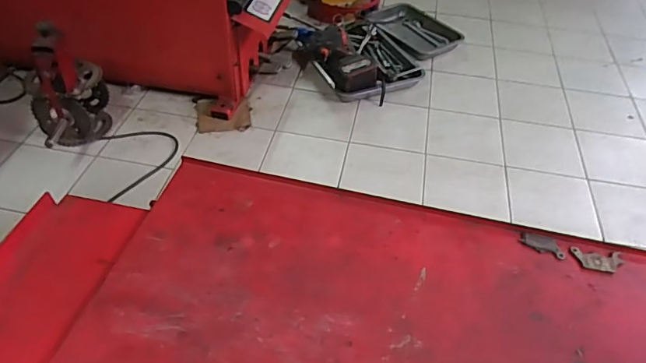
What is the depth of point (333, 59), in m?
1.357
